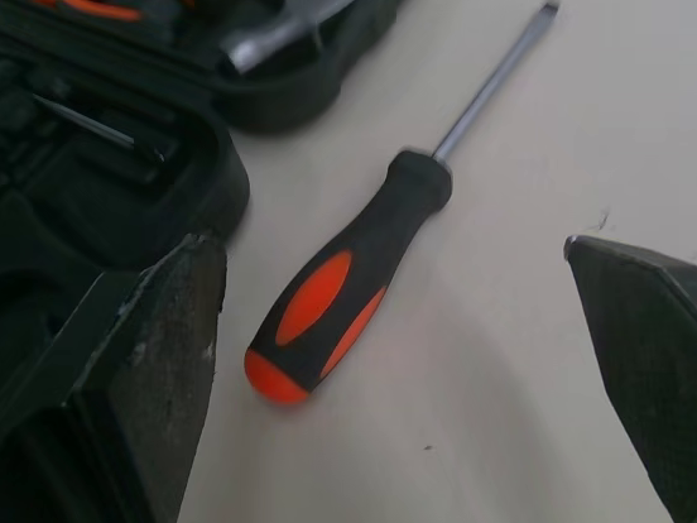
* **the spot at (169, 355) camera depth:** 7.1 cm
* **farther-by the spot at (349, 57) vs the spot at (315, 452):** 5.3 cm
* **the spot at (437, 326)/the spot at (536, 449) farther from lens:** the spot at (437, 326)
* **the spot at (472, 432) z-depth:** 14.1 cm
* **distance the spot at (437, 326) to the spot at (472, 432):** 3.4 cm
* **camera depth of the spot at (106, 121):** 20.7 cm
* **Euclidean the spot at (106, 121)–the spot at (315, 452):** 15.9 cm
